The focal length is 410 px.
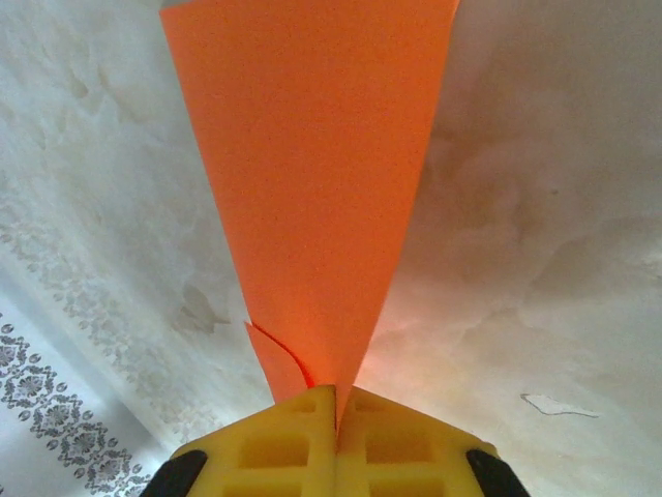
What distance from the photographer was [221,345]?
216 millimetres

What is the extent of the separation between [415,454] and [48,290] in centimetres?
51.5

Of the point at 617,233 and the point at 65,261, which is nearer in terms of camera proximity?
the point at 617,233

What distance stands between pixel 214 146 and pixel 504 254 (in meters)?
0.08

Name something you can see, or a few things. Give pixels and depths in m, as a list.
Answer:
- paper (310, 176): 0.100 m

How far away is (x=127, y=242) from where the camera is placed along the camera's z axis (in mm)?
214

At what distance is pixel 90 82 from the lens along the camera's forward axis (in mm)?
144

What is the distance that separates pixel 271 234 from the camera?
0.399 feet

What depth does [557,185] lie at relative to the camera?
0.07m

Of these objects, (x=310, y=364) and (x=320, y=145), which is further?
(x=310, y=364)

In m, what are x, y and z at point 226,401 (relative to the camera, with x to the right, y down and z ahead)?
(-0.071, 0.100, 0.274)

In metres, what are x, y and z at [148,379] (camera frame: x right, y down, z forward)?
(-0.179, 0.124, 0.397)

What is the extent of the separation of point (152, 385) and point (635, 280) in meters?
0.42

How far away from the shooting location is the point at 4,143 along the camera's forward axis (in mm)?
245

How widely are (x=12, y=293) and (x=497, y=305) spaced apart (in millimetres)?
738

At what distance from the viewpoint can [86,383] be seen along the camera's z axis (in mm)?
643

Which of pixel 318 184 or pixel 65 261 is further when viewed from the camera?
pixel 65 261

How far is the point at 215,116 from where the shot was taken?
0.11 m
